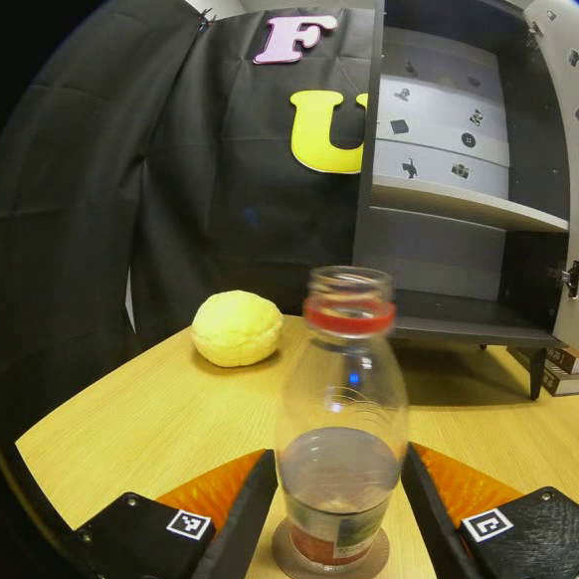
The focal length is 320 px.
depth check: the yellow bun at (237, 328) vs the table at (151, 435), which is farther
The yellow bun
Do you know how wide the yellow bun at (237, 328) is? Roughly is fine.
About 15 centimetres
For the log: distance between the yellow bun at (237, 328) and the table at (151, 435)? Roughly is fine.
About 23 centimetres
